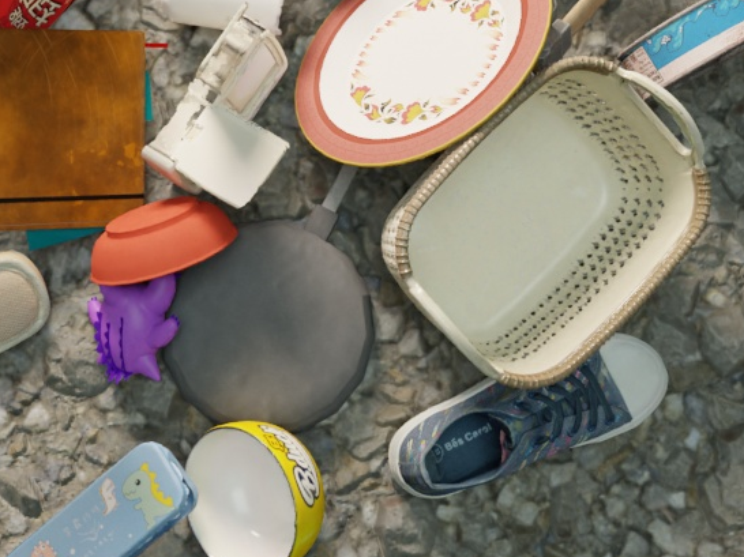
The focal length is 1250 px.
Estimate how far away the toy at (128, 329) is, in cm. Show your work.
Edge pixels: (157, 277), (156, 381)
True size parallel to the image plane: about 8.3 cm
Apparent size = sqrt((157 - 156)^2 + (381 - 277)^2) = 104 px
Depth = focal length * true size / apparent size = 1250 * 8.3 / 104 = 99.8 cm
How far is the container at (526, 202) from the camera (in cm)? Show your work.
Edge pixels: (675, 97), (440, 332)
True size parallel to the image plane: about 25.9 cm
Apparent size = sqrt((675 - 440)^2 + (332 - 97)^2) = 332 px
Depth = focal length * true size / apparent size = 1250 * 25.9 / 332 = 97.5 cm
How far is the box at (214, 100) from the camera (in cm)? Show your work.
Edge pixels: (276, 35), (175, 186)
True size parallel to the image plane: about 14.2 cm
Apparent size = sqrt((276 - 175)^2 + (186 - 35)^2) = 182 px
Depth = focal length * true size / apparent size = 1250 * 14.2 / 182 = 97.5 cm
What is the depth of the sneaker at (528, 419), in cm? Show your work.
Edge pixels: (388, 467), (665, 367)
True size parallel to the image plane: about 23.1 cm
Apparent size = sqrt((665 - 388)^2 + (467 - 367)^2) = 294 px
Depth = focal length * true size / apparent size = 1250 * 23.1 / 294 = 98.2 cm
